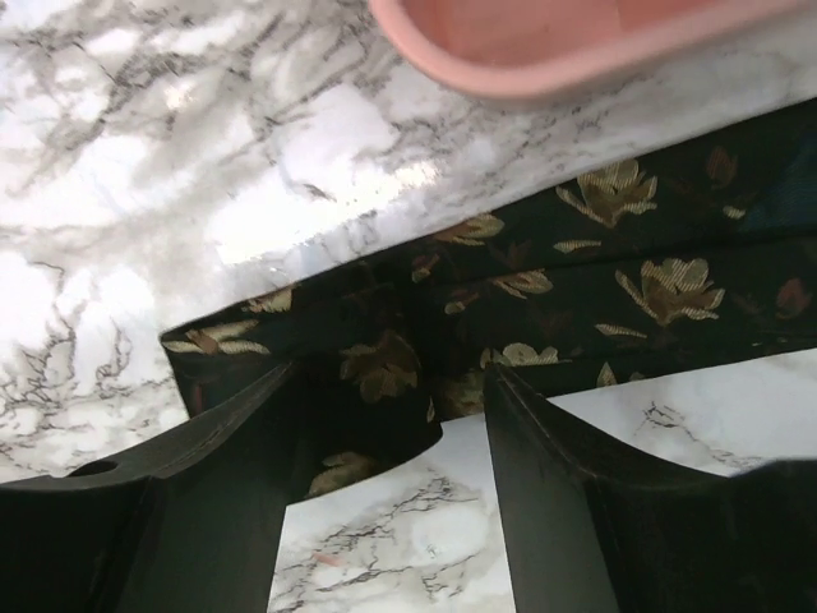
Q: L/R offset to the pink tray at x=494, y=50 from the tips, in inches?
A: Right: 1.3 inches
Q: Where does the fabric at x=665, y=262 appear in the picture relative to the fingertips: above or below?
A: Above
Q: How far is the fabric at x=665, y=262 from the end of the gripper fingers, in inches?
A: About 3.8 inches
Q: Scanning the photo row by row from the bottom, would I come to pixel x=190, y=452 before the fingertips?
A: Yes
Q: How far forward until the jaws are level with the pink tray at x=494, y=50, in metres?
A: About 0.091 metres
